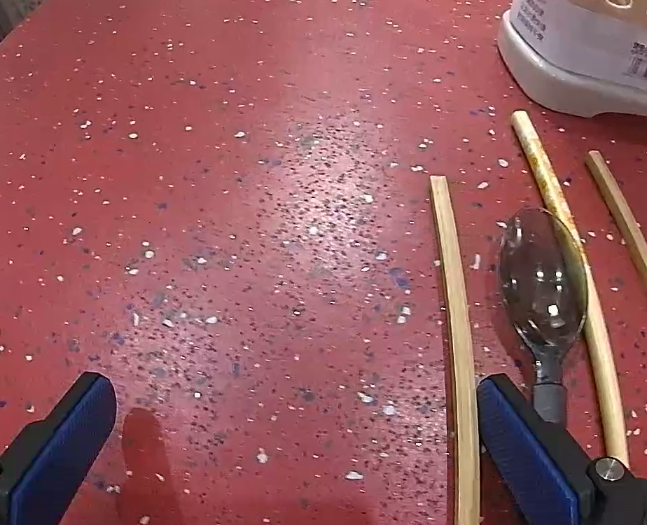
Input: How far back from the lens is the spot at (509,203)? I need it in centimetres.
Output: 15.4 centimetres
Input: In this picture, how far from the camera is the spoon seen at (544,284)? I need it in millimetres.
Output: 124 millimetres
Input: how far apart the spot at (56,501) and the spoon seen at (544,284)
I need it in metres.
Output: 0.143 metres
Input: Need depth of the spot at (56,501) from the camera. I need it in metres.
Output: 0.068 metres
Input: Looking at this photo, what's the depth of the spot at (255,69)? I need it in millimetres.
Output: 202 millimetres
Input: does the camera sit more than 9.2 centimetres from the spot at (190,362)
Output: yep
